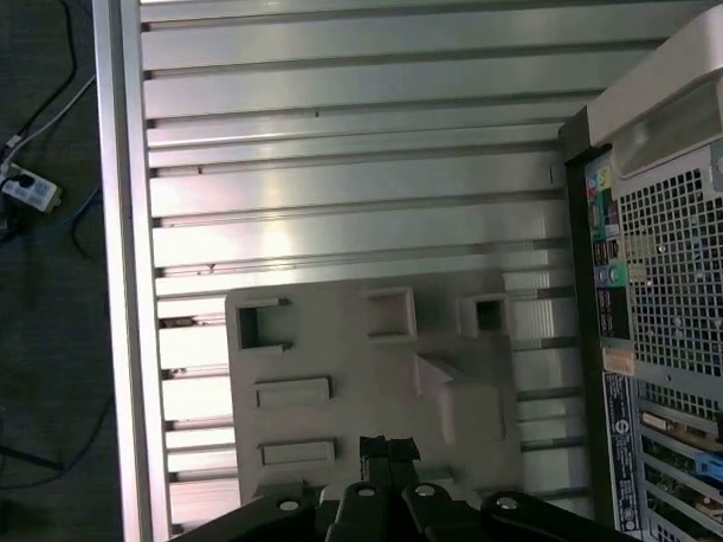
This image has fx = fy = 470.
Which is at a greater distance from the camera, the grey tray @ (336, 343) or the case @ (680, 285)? grey tray
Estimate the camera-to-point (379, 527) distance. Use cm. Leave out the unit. 9.1
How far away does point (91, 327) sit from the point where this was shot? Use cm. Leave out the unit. 116.7
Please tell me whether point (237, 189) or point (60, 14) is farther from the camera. point (60, 14)
